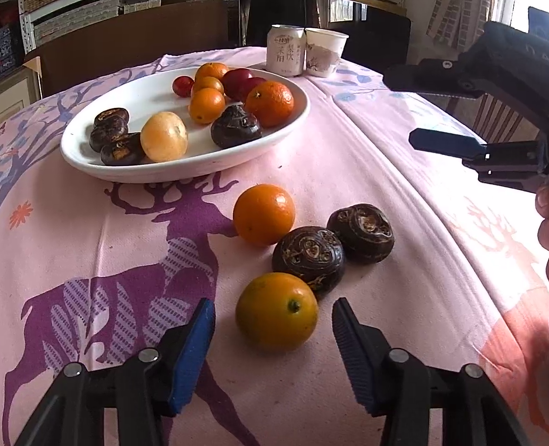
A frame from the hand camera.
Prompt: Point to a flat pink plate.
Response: not found

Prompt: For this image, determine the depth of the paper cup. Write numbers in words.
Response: fifteen inches

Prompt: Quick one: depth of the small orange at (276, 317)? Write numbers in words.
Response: four inches

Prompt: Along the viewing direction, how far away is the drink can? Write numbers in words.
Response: fourteen inches

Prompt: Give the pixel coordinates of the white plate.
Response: (189, 169)

